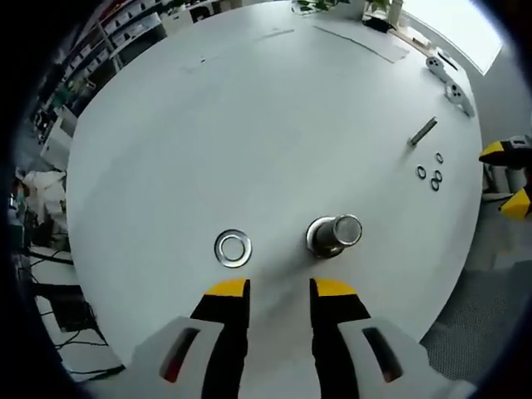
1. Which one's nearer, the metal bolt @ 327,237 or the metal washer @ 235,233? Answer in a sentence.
The metal bolt @ 327,237 and the metal washer @ 235,233 differ in depth, and the closer of them is the metal bolt.
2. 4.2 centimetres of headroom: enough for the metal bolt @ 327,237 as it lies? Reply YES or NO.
NO.
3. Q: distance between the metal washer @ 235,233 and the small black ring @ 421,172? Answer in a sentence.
Taking depth into account, the metal washer @ 235,233 and the small black ring @ 421,172 are 23.8 centimetres apart.
